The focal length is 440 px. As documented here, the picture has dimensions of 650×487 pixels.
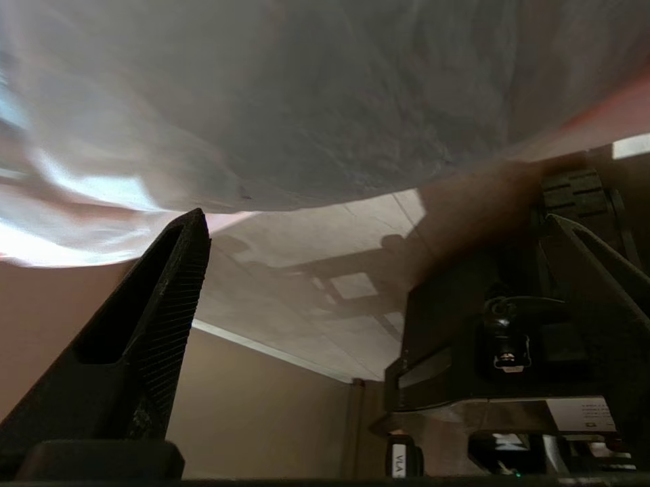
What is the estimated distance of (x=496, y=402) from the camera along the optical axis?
34.0cm

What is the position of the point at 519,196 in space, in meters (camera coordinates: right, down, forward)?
(0.214, -0.052, 0.471)

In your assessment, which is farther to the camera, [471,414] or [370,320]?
[370,320]

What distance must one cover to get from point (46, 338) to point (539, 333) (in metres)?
0.487

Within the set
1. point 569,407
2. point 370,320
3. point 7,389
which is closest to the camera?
point 569,407

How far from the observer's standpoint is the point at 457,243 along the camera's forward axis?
556mm

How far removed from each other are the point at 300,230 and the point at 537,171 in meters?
0.307

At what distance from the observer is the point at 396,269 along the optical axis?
62.9cm

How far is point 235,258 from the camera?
2.333ft

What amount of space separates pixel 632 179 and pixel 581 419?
10.49 inches

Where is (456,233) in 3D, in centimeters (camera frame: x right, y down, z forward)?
(16.3, -1.3, 53.9)

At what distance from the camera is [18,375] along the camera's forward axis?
0.446 meters

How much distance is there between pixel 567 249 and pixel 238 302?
78.8cm

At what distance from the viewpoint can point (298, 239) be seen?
0.627 metres

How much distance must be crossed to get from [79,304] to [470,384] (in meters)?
0.430

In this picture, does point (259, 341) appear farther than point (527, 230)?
Yes

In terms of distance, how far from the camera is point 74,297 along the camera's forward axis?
50.5 centimetres

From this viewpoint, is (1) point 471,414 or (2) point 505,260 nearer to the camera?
(1) point 471,414

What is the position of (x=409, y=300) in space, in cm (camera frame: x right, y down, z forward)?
(13.0, 8.9, 67.3)

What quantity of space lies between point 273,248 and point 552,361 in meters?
0.423

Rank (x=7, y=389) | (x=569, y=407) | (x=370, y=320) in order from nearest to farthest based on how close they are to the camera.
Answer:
(x=569, y=407) → (x=7, y=389) → (x=370, y=320)

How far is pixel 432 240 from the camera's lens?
22.09 inches

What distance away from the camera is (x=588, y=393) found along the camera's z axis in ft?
1.004
